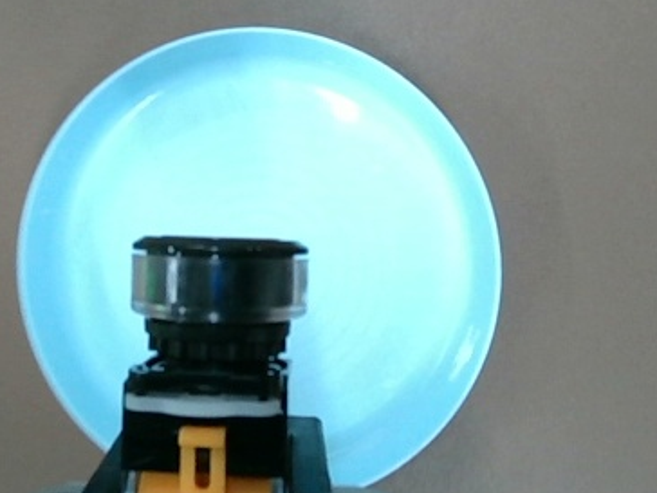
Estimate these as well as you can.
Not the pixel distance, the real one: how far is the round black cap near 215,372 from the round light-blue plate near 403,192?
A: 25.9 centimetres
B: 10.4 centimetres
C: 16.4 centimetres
C
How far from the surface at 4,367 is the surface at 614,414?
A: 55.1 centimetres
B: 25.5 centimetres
B
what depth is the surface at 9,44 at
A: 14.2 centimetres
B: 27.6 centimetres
B
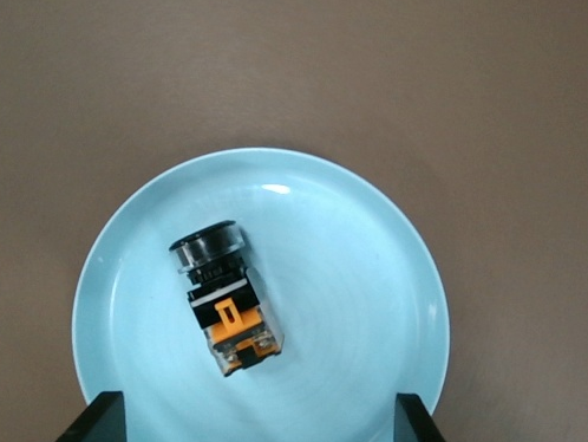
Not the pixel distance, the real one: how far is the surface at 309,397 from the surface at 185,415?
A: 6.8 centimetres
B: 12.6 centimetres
A
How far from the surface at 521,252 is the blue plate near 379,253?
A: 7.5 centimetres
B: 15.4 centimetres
A
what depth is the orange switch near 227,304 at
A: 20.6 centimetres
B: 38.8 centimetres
A
